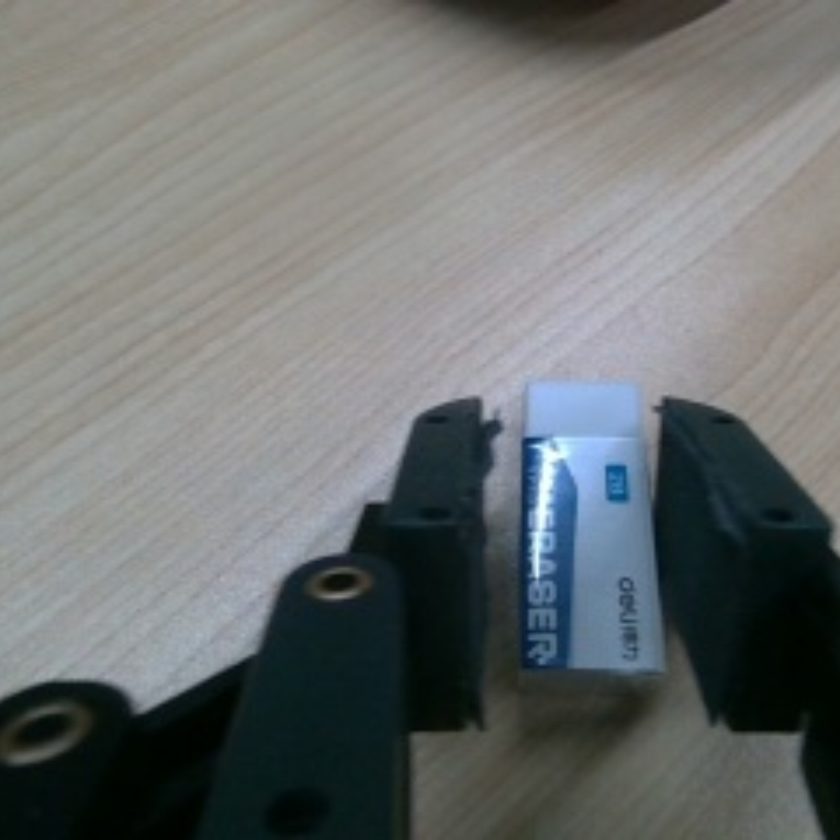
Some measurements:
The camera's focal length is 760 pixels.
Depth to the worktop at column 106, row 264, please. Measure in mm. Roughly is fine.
140

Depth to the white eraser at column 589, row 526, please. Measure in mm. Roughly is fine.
90

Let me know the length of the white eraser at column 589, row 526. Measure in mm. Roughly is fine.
37

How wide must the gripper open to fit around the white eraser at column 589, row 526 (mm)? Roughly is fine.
15

